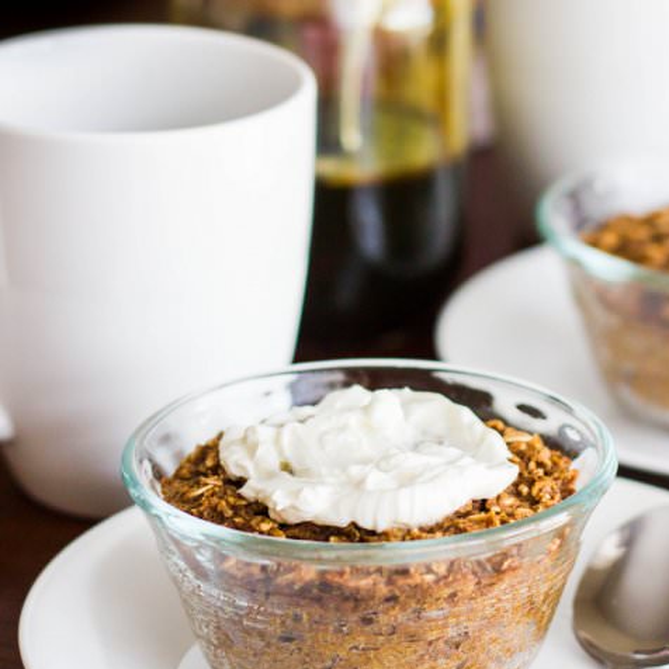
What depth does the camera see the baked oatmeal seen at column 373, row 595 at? 17.5 inches
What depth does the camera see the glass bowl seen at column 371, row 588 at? 17.5 inches
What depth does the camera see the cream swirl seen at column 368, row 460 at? 18.9 inches
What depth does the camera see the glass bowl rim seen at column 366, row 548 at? 17.2 inches
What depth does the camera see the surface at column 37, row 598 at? 19.4 inches
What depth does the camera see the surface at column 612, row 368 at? 24.4 inches
